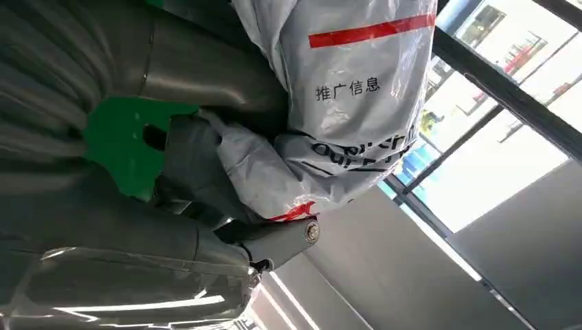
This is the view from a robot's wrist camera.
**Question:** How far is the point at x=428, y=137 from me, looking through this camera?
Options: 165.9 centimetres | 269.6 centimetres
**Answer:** 269.6 centimetres

